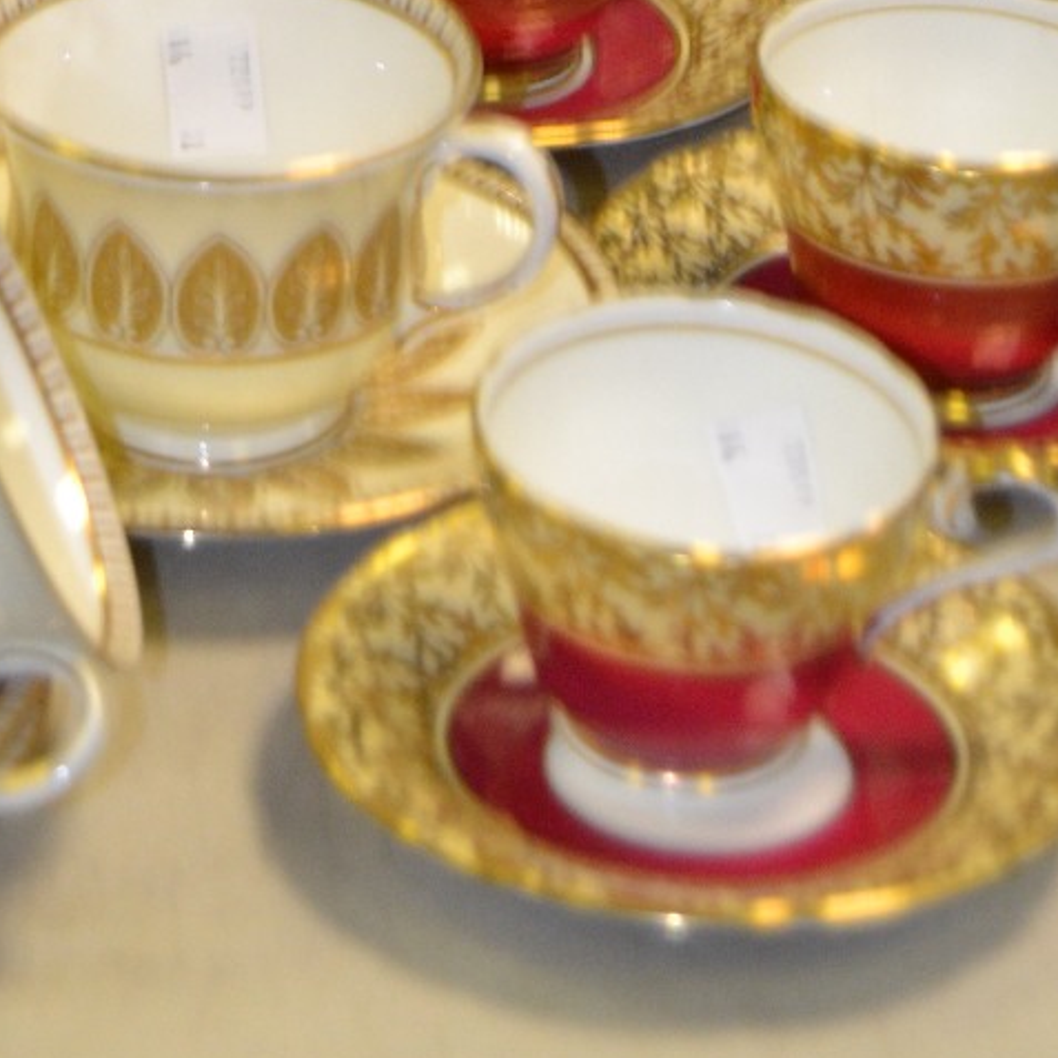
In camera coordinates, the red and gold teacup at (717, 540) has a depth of 0.841 metres.
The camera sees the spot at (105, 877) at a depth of 0.823 metres.
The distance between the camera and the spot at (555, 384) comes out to 0.855 metres.
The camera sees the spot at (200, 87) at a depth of 0.931 metres.
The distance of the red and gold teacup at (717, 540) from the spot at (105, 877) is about 0.106 metres.
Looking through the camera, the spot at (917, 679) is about 0.839 metres away.
